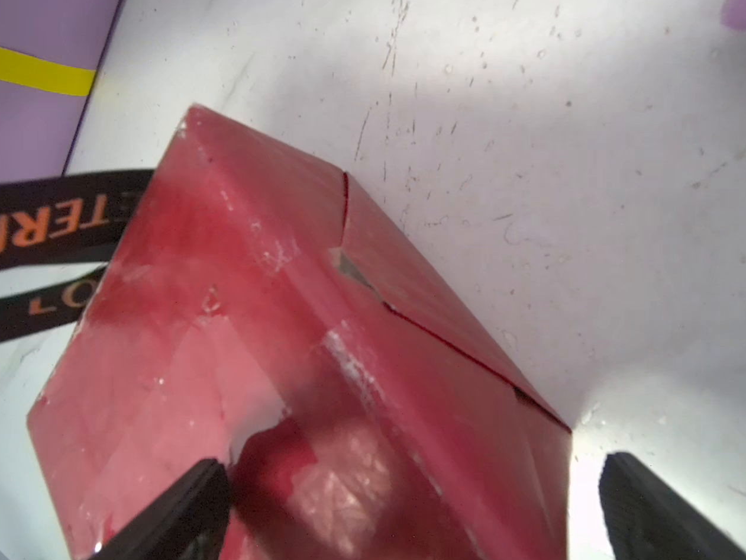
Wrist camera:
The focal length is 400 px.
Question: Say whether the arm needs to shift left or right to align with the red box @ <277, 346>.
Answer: left

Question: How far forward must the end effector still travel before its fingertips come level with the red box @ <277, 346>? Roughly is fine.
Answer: approx. 1 cm

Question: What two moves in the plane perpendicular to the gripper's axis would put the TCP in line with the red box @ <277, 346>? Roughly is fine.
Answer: 3 cm to the left and 3 cm up

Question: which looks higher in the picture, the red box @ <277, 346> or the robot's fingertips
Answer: the red box @ <277, 346>

